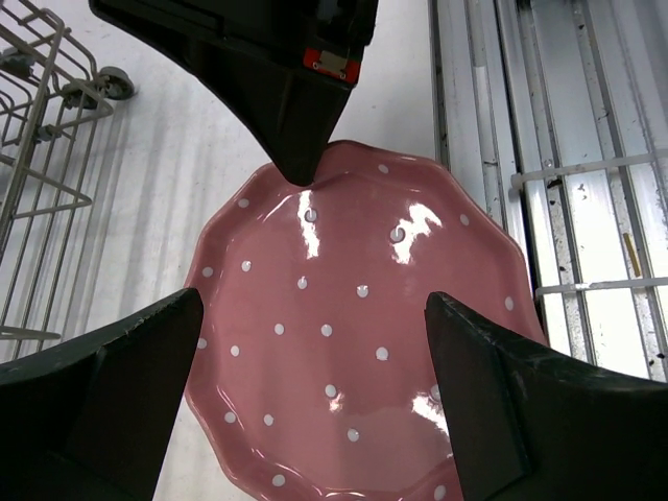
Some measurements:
Give the depth of the spot at pixel x=487, y=239 relative to the camera.
A. 0.182 metres
B. 0.282 metres
A
Give the depth of the spot at pixel x=495, y=440 relative to the camera.
A. 0.124 metres
B. 0.061 metres
C. 0.177 metres
D. 0.087 metres
D
Which sits further from the lens, the spot at pixel x=125, y=482 or the spot at pixel x=395, y=129?
A. the spot at pixel x=125, y=482
B. the spot at pixel x=395, y=129
B
What's the distance to the spot at pixel x=587, y=188 from the camera position?
A. 0.129 metres
B. 0.077 metres
C. 0.368 metres
D. 0.218 metres
D
I need to know which is nearer the camera, the spot at pixel x=452, y=475 or the spot at pixel x=271, y=286.
A. the spot at pixel x=452, y=475
B. the spot at pixel x=271, y=286
A
